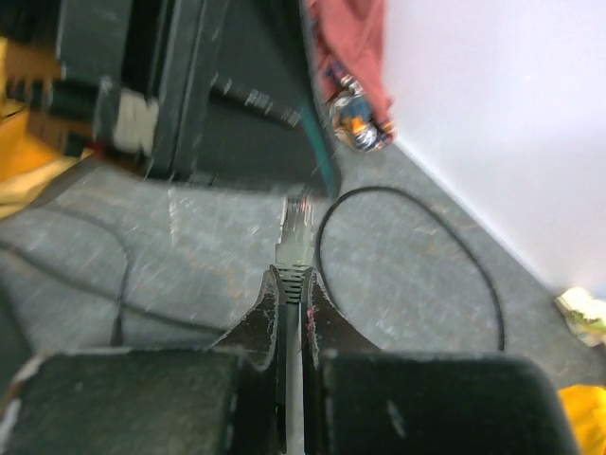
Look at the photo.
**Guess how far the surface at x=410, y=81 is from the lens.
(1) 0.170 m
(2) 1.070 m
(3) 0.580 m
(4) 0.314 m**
3

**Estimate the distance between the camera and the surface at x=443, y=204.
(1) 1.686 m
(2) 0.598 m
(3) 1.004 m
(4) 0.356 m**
2

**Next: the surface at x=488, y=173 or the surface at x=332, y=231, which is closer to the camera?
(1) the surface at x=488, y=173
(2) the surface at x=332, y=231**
2

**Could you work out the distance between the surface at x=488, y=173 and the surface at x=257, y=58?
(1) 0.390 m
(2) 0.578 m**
2

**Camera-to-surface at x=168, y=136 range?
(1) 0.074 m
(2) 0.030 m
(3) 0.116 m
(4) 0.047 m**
1

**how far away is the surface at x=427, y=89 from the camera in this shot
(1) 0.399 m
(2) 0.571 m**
2

